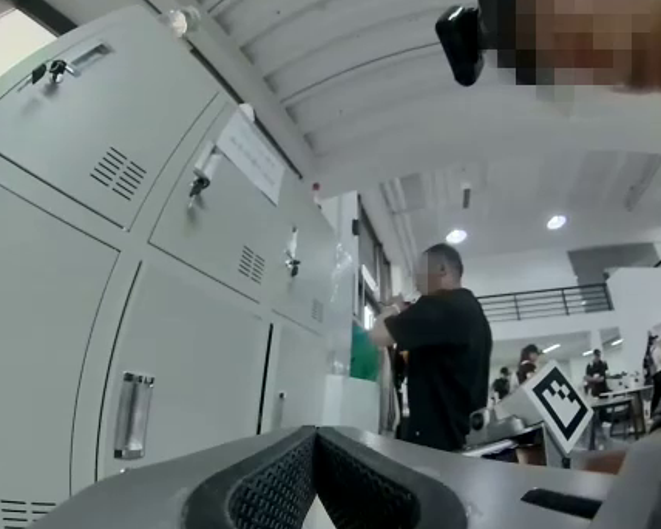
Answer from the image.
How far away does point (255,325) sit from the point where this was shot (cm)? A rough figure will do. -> approx. 44 cm
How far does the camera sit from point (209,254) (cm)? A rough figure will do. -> approx. 40 cm
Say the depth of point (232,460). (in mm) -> approx. 58 mm
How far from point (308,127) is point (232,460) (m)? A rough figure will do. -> approx. 1.85 m
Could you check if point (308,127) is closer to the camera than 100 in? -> yes
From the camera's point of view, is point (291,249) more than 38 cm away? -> yes
